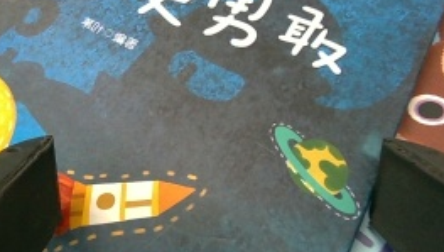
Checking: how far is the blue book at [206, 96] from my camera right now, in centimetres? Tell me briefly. The distance between the lens and the blue book at [206, 96] is 10.2 cm.
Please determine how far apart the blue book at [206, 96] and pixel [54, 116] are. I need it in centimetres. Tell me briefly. Taking depth into account, the blue book at [206, 96] and pixel [54, 116] are 4.3 cm apart.
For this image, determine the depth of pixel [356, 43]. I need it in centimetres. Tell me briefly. Pixel [356, 43] is at a depth of 11.0 cm.
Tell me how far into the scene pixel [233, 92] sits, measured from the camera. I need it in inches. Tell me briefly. Measured from the camera, pixel [233, 92] is 4.0 in away.
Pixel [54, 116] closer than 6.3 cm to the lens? No.
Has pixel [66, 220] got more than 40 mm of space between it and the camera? Yes.
